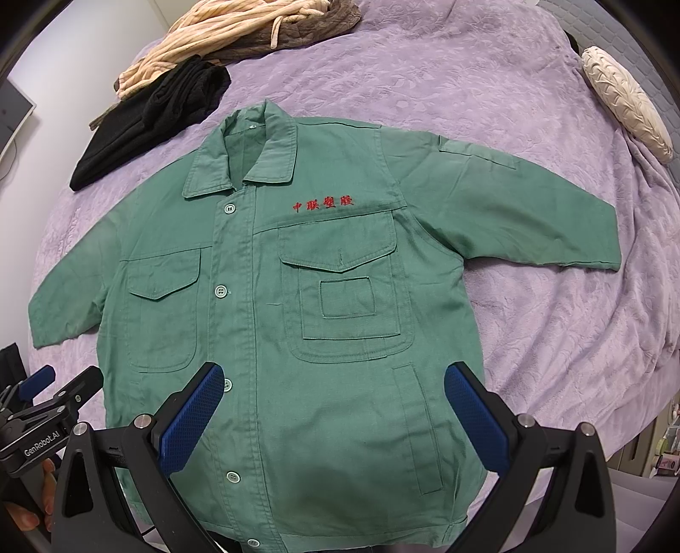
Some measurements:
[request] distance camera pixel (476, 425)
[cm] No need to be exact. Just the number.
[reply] 8
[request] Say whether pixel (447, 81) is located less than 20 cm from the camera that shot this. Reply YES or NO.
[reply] NO
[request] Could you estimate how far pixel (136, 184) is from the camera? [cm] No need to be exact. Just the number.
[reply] 37
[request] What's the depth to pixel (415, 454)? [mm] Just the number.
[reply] 213
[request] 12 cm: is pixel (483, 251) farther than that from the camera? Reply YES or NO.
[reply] YES
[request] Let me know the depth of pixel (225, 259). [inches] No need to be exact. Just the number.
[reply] 12
